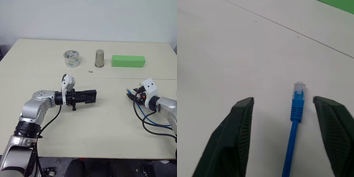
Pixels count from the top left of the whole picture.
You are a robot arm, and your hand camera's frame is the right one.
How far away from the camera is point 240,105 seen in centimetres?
8.0

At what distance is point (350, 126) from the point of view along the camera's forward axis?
6.3 cm

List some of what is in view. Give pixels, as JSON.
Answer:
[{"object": "blue Ethernet cable", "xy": [295, 125]}]

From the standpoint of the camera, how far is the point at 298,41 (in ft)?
0.676

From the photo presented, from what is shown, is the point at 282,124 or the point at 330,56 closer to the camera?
the point at 282,124

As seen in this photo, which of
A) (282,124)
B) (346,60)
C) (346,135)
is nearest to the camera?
(346,135)

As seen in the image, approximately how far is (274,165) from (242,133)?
2.30 inches

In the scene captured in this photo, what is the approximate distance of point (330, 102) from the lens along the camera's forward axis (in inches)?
3.25

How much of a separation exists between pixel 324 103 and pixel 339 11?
249 mm

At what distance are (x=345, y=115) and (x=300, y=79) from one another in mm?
95

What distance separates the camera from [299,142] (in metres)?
0.120

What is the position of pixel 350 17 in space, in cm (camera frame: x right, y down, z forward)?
(15.0, -12.6, 25.0)

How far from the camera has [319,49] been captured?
197mm

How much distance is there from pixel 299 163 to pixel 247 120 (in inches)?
2.47

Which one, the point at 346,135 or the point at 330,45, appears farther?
the point at 330,45

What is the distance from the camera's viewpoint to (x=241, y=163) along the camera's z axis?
6.5 centimetres

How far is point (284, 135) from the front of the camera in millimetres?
123

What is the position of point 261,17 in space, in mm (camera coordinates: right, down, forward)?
(-7, -115, 236)
